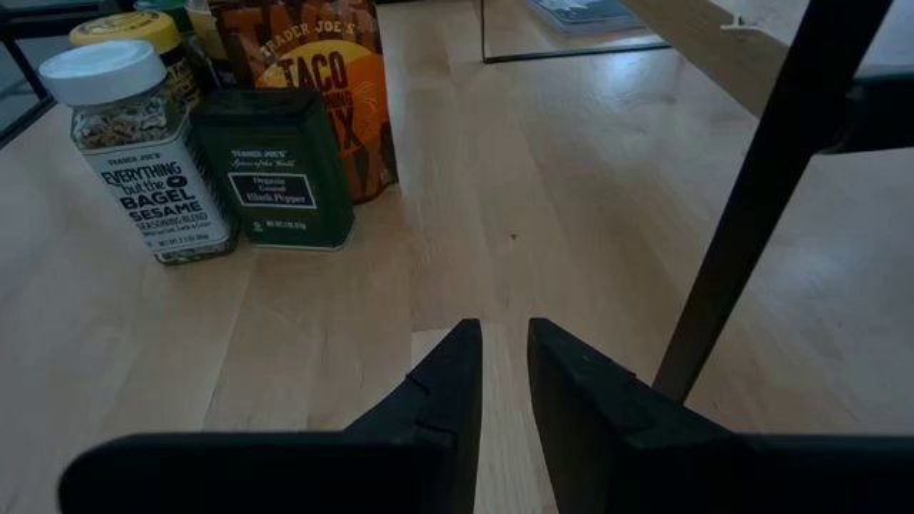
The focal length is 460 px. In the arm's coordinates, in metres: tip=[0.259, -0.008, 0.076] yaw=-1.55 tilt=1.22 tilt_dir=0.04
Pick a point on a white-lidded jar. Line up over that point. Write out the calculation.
White-lidded jar: pixel (103, 77)
Where the gripper would land: (502, 491)
Gap right in the picture ~ -0.158 m
Gap up in the picture ~ 0.122 m
Picture right, in the arm's axes = (cos(yaw), sin(yaw)) = (cos(-1.55), sin(-1.55)) = (0.021, -1.000)
Picture up, in the arm's axes = (-sin(yaw), cos(yaw)) = (1.000, 0.021)
Move = gap right * picture right + gap up * picture up = -0.158 * (0.021, -1.000) + 0.122 * (1.000, 0.021) = (0.119, 0.161) m
New position = tip + move = (0.259, -0.008) + (0.119, 0.161) = (0.378, 0.153) m
Length of the move = sqrt(0.119**2 + 0.161**2) = 0.200 m
Lined up already (within 0.02 m)? 0.200 >= 0.02, so no
